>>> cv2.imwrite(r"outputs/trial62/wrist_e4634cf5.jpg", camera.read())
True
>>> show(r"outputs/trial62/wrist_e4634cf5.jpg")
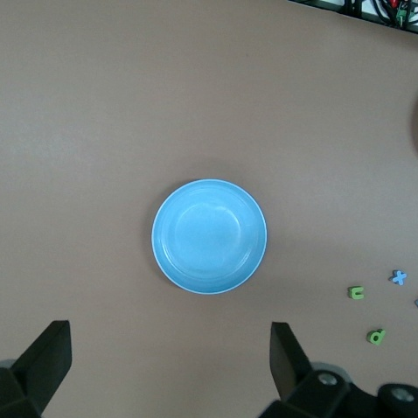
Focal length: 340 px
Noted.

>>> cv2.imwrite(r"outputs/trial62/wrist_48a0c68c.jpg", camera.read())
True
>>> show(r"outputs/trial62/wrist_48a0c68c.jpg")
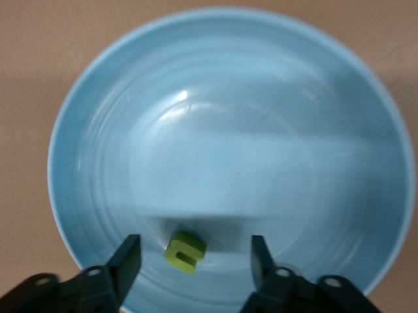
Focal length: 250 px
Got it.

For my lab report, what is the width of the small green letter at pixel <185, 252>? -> 2.4cm
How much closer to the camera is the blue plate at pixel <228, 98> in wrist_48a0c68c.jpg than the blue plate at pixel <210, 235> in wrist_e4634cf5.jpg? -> 46.0cm
